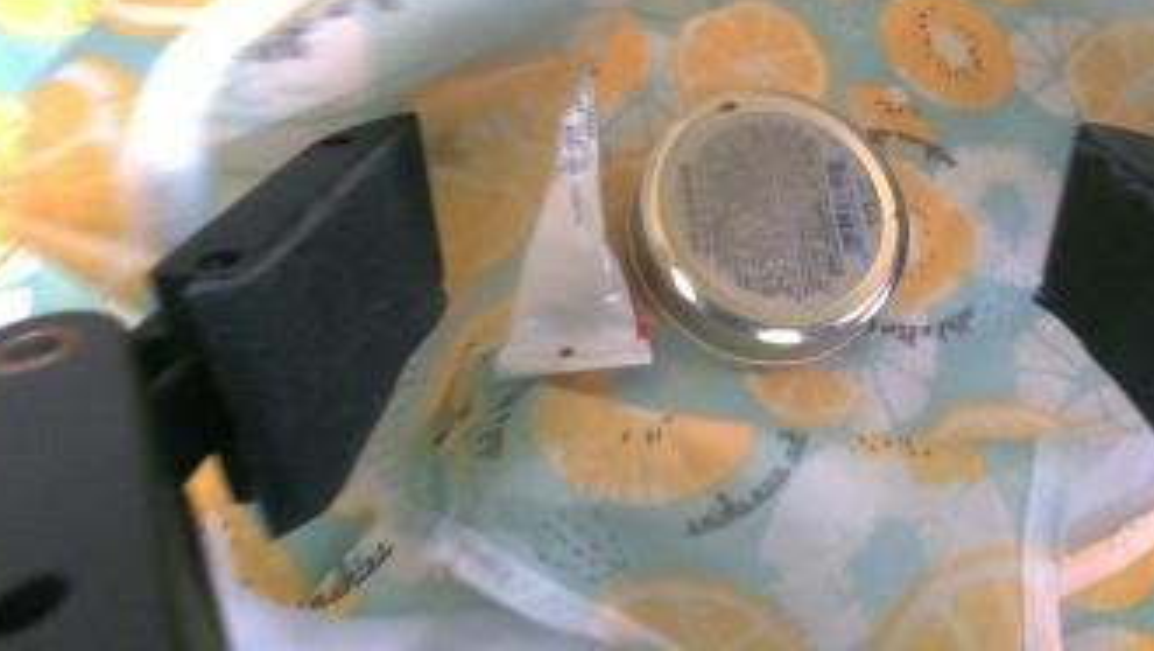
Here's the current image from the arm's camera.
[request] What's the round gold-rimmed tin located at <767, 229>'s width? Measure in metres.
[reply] 0.068 m.
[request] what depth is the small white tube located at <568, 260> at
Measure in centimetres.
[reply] 16.9 cm.
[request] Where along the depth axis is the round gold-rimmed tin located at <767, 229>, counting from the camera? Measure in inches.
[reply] 7.3 in.
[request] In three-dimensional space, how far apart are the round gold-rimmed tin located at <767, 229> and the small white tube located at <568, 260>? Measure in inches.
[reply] 1.9 in.
